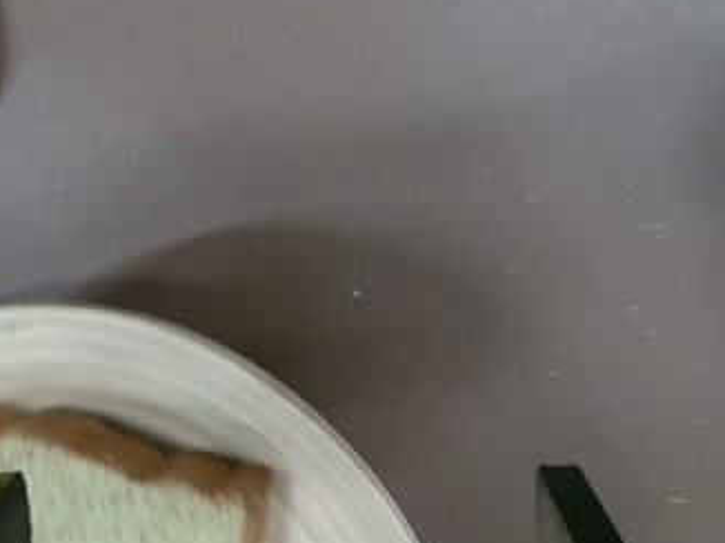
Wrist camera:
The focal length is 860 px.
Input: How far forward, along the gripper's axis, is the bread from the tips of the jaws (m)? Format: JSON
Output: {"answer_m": 0.145}
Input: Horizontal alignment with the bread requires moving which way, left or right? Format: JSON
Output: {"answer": "left"}
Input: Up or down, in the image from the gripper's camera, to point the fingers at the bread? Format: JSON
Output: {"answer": "down"}
